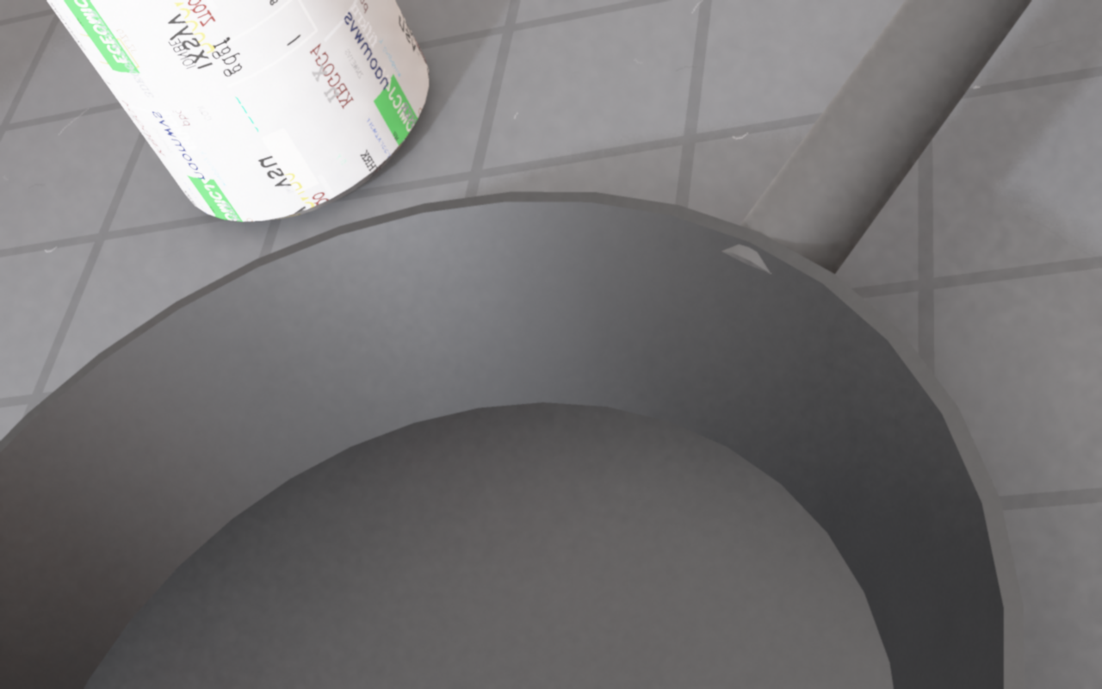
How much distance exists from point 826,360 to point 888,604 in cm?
4.8

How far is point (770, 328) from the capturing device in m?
0.336

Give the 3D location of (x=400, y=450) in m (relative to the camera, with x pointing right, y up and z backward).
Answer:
(-0.035, -0.025, -0.389)

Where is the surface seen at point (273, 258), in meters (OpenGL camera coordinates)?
(-0.063, 0.020, -0.384)

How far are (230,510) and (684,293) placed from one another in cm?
12.2

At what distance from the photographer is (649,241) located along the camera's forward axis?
353mm

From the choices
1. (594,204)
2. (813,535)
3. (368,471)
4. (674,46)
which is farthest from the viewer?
(674,46)

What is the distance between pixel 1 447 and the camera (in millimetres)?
375

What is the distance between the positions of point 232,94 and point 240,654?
0.473ft

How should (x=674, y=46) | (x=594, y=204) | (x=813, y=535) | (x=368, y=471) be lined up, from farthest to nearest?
(x=674, y=46) > (x=368, y=471) > (x=594, y=204) > (x=813, y=535)

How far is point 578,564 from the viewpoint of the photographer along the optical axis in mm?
351

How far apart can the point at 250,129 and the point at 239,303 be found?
6.8cm

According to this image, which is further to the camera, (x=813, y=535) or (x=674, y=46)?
(x=674, y=46)

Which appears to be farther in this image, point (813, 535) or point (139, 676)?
point (139, 676)

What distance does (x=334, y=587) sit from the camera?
37.0cm

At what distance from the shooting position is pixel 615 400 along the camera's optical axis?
374mm

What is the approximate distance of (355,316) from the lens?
1.269ft

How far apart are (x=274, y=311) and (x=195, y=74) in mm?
73

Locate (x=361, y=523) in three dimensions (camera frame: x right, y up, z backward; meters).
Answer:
(-0.043, -0.040, -0.379)

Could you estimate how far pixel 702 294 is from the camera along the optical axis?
348 mm

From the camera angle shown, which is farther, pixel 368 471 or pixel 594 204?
pixel 368 471

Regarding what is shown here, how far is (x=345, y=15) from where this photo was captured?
0.433 m

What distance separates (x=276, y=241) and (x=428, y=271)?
0.095 meters
